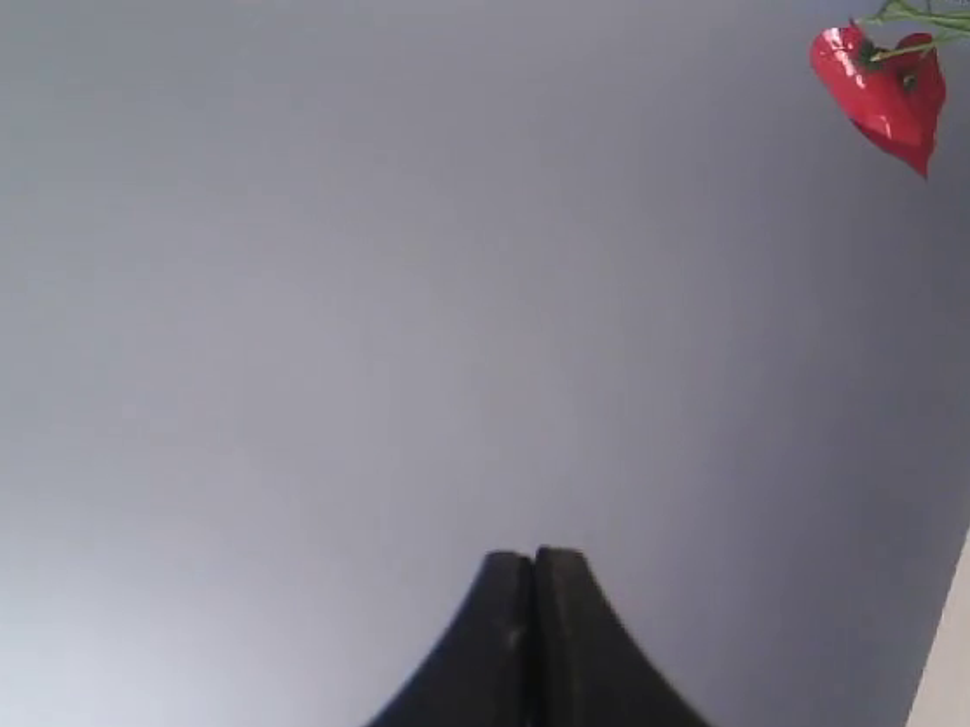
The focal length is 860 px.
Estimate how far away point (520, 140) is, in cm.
71.0
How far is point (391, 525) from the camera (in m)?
0.699
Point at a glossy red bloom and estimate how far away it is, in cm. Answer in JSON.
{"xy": [892, 96], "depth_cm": 63.1}
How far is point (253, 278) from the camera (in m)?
0.689
